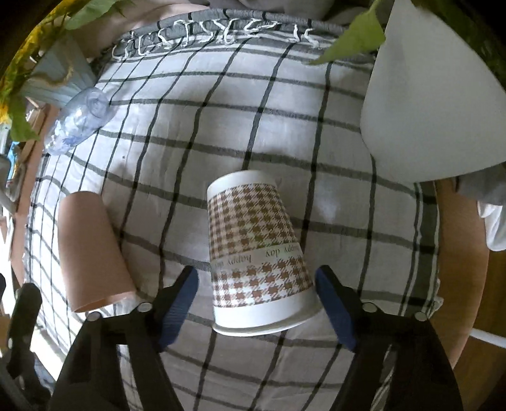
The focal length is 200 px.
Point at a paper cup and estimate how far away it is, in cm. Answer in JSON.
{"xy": [264, 291], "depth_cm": 9.3}
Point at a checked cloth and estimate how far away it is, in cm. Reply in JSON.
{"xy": [211, 96], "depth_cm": 18.4}
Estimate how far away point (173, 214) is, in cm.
16.7
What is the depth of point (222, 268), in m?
0.10
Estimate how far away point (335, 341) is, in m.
0.14
